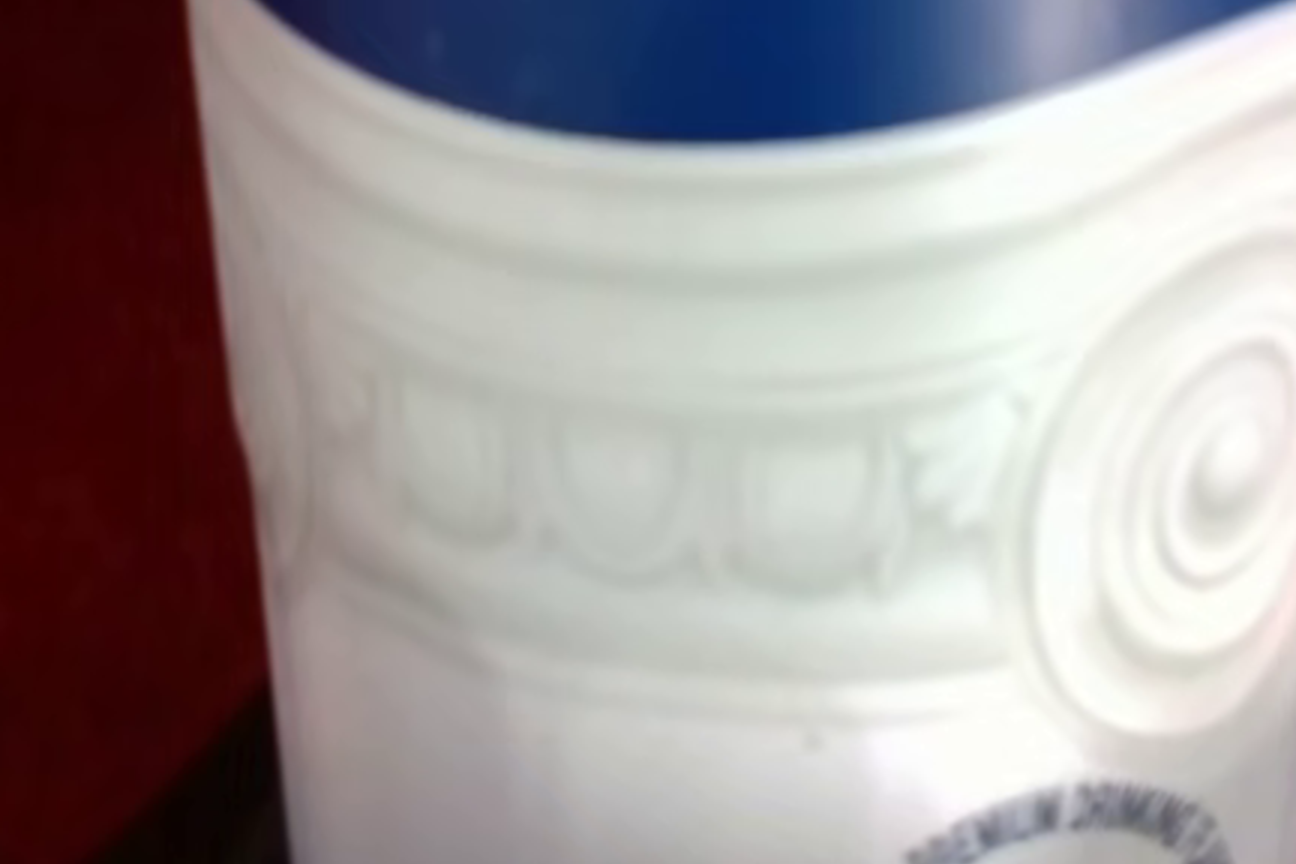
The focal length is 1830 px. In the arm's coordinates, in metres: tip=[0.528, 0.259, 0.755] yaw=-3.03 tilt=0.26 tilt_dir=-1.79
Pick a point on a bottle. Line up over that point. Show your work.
Bottle: at (802, 49)
Going straight down, the gripper lands at: (743, 677)
Error right in the image ≈ -0.005 m, ignoring height (the point only appears right of the landing spot because of the viewpoint)
Error up in the image ≈ 0.047 m
Image right, in the arm's axes = (cos(yaw), sin(yaw)) = (cos(-3.03), sin(-3.03)) = (-0.994, -0.111)
Image up, in the arm's axes = (-sin(yaw), cos(yaw)) = (0.111, -0.994)
Move = error right × image right + error up × image up = -0.005 × (-0.994, -0.111) + 0.047 × (0.111, -0.994) = (0.010, -0.046) m
New position = tip + move = (0.528, 0.259) + (0.010, -0.046) = (0.538, 0.213) m
Distance to move = √(0.010² + (-0.046)²) = 0.047 m
Lined up before the move (within 0.02 m)? 0.047 ≥ 0.02, so no
